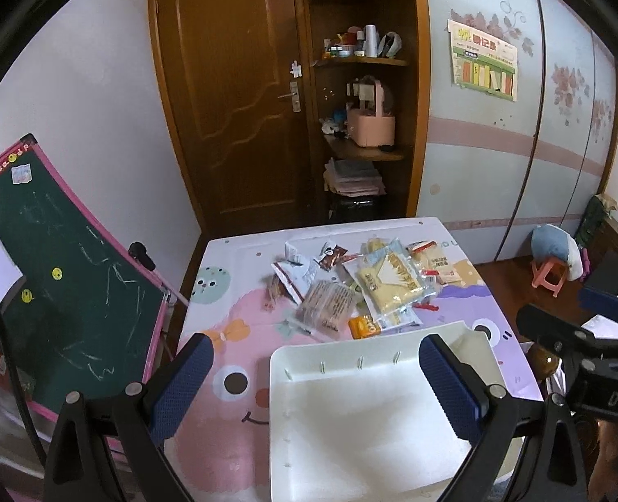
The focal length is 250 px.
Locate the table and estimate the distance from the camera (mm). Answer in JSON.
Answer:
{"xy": [516, 348], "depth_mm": 337}

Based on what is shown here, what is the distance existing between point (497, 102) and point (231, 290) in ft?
4.189

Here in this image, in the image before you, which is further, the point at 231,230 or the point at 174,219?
the point at 231,230

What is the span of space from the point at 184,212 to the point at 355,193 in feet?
3.609

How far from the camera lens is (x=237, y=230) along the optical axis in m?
1.852

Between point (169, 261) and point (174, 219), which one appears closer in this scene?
point (169, 261)

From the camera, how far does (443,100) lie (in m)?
0.763

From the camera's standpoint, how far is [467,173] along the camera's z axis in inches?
38.46

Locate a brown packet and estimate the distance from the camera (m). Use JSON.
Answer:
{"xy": [326, 304], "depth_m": 0.426}

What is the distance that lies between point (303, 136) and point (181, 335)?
53.33 inches

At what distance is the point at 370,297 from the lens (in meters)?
0.440

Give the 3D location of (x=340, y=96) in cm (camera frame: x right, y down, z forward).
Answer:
(18.1, -90.9, 127.2)

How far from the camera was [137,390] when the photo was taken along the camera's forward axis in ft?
0.197

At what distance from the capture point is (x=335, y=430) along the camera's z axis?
11.59 inches

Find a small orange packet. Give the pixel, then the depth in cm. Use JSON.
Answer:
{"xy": [362, 326], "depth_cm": 41.5}

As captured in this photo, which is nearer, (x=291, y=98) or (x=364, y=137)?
(x=364, y=137)

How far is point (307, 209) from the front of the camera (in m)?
1.801

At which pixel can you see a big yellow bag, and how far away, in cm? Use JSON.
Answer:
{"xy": [390, 280], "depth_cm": 44.6}

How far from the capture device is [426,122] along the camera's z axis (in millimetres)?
814

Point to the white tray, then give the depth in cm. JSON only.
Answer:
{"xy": [355, 423], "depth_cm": 30.0}

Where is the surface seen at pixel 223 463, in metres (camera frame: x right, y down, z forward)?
(-0.128, 0.310, 0.257)

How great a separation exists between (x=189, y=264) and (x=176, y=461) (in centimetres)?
143.2
